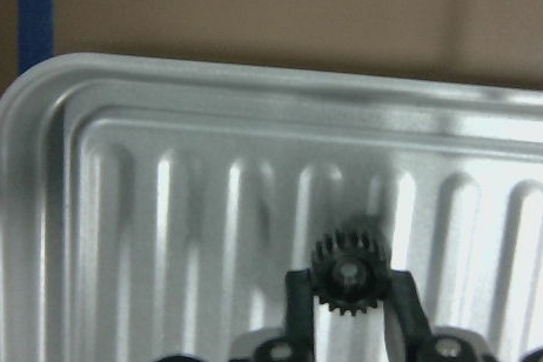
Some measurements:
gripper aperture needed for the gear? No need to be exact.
2 centimetres.

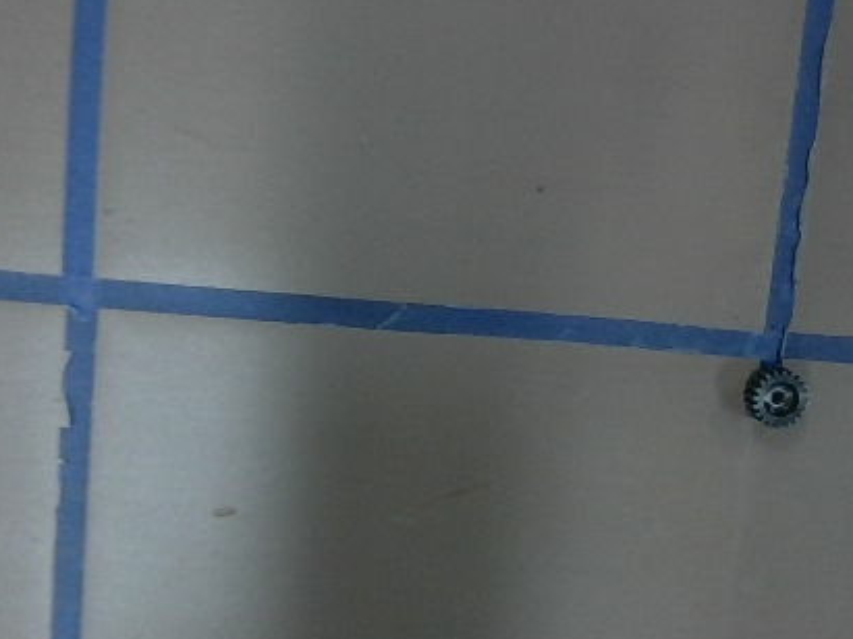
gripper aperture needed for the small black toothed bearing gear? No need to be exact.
2 centimetres.

